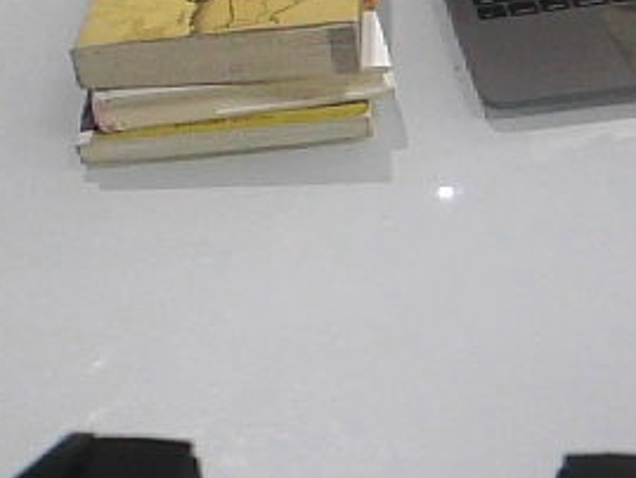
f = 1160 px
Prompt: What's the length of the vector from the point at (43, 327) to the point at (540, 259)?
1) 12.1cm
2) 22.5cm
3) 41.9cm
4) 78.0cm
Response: 2

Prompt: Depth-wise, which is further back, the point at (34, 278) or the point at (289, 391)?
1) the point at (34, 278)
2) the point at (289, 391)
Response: 1

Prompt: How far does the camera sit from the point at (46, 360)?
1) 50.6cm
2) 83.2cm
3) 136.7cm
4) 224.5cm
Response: 1

